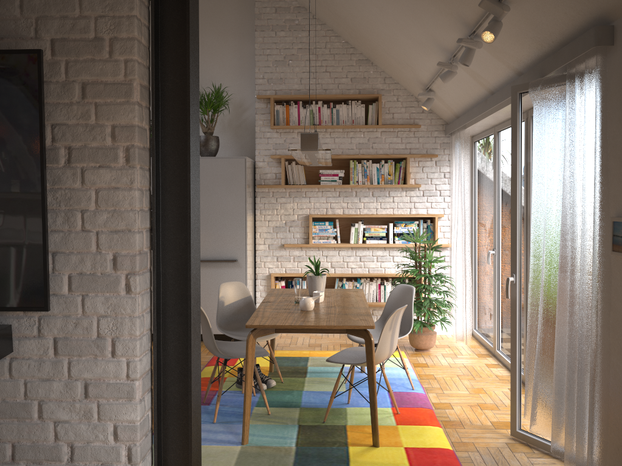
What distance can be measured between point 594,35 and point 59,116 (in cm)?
242

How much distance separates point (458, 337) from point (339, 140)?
2514 mm

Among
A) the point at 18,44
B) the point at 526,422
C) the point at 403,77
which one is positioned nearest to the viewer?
the point at 18,44

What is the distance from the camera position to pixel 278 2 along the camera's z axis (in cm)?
619

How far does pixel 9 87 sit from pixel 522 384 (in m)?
3.22

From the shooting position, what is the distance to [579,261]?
9.44ft

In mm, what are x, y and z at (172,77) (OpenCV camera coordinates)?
(-498, -477, 1938)

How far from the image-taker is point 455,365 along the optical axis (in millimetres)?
4964

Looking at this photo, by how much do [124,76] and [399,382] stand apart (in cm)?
352

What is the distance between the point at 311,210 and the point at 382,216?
82cm

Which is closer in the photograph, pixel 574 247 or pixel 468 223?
pixel 574 247

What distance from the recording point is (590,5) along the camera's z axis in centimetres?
261

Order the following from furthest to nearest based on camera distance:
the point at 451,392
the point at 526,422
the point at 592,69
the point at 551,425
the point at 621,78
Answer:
the point at 451,392, the point at 526,422, the point at 551,425, the point at 592,69, the point at 621,78

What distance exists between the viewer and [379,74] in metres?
6.16

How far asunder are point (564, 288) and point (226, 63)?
4821mm

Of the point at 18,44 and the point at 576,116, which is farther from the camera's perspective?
the point at 576,116

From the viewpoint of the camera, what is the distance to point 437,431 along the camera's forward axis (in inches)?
138

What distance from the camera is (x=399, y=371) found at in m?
4.73

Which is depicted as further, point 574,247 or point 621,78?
point 574,247

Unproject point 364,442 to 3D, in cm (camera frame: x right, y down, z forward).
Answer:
(33, 144, 334)

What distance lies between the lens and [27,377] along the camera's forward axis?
5.94 ft

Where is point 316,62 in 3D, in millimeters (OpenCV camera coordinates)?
(59, -1701, 6180)

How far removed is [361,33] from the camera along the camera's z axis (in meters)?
5.53
